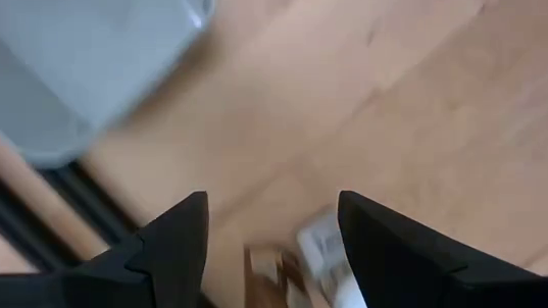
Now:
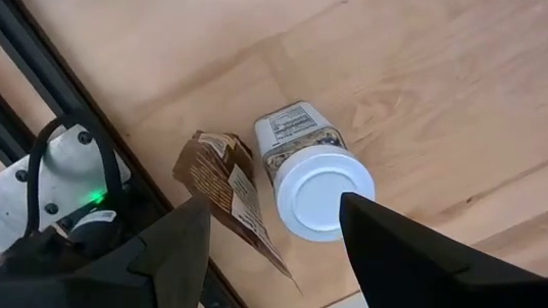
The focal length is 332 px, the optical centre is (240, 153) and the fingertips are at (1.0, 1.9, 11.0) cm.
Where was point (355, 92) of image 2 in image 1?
[380, 189]
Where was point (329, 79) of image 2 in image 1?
[354, 181]
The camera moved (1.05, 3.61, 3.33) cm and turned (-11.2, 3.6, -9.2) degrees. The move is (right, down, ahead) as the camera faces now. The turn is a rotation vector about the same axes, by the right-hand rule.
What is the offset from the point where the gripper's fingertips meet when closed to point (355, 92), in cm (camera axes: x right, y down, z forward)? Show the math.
Match in image 1: (380, 189)
Lens distortion: small
With the camera's turn undone = (380, 189) rotated by (11.2, -3.6, 9.2) degrees = (353, 144)
Shift in y = 144 - 92 = 52 px
Pixels from centre = 144 - 153 = -9 px
Depth = (focal length * move down - pixels from centre * move ahead) / shift = (332 * 3.61 - (-9) * 3.33) / 52 = (1198.52 - (-29.97)) / 52 = 1228.49 / 52 = 23.6 cm
Right of the camera = (x - centre x) * depth / focal length = (355 - 240) * 23.6 / 332 = 8.2 cm
Down from the camera = (y - centre y) * depth / focal length = (92 - 153) * 23.6 / 332 = -4.3 cm
From the fingertips = (right, down, depth) - fingertips = (8.2, -4.3, 23.6) - (1.0, 1.9, 11.0) = (7.2, -6.2, 12.6) cm
Between the fingers? no
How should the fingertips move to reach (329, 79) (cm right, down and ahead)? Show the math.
Match in image 1: (354, 181)
Lens distortion: small
With the camera's turn undone = (354, 181) rotated by (11.2, -3.6, 9.2) degrees = (330, 132)
Shift in y = 132 - 79 = 53 px
Pixels from centre = 132 - 153 = -21 px
Depth = (focal length * move down - pixels from centre * move ahead) / shift = (332 * 3.61 - (-21) * 3.33) / 53 = (1198.52 - (-69.93)) / 53 = 1268.45 / 53 = 23.9 cm
Right of the camera = (x - centre x) * depth / focal length = (329 - 240) * 23.9 / 332 = 6.4 cm
Down from the camera = (y - centre y) * depth / focal length = (79 - 153) * 23.9 / 332 = -5.3 cm
From the fingertips = (right, down, depth) - fingertips = (6.4, -5.3, 23.9) - (1.0, 1.9, 11.0) = (5.4, -7.2, 12.9) cm
Between the fingers? no
